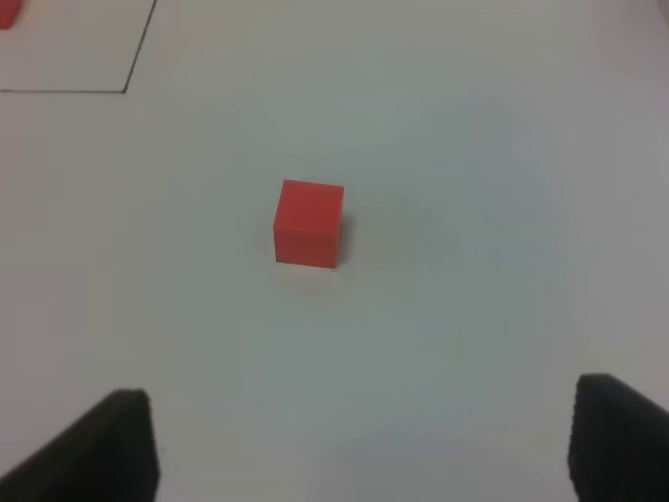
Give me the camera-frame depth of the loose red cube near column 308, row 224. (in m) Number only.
0.384
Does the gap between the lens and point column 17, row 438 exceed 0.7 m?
no
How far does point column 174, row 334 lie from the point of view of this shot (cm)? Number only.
38.6
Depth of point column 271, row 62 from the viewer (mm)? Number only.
551
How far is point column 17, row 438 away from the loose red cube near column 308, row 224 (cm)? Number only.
19.7
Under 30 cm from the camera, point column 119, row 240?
no
